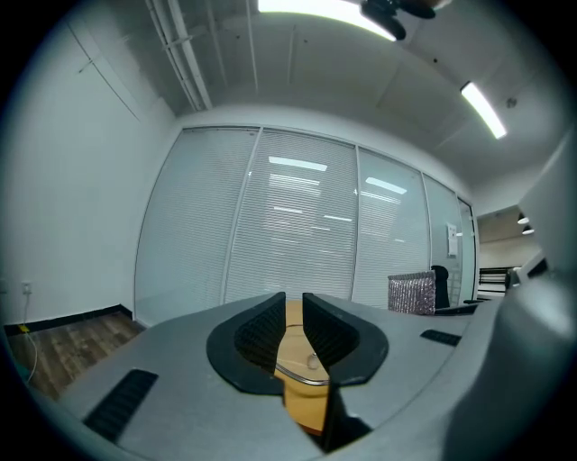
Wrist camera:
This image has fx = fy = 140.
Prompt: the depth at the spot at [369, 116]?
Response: 140cm

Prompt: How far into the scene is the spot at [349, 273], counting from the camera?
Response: 106cm

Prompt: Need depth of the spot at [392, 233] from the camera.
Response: 114cm

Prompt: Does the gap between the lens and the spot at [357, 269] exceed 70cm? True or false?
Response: true

